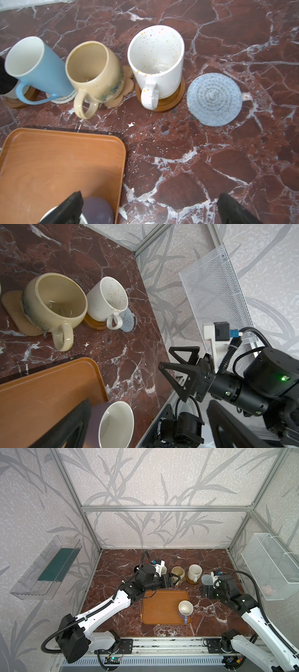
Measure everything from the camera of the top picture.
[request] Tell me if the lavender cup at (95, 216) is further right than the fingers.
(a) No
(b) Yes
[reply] a
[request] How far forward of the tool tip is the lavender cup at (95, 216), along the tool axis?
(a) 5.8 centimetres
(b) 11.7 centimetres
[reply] a
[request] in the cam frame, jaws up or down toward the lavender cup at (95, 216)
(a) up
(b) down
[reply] b
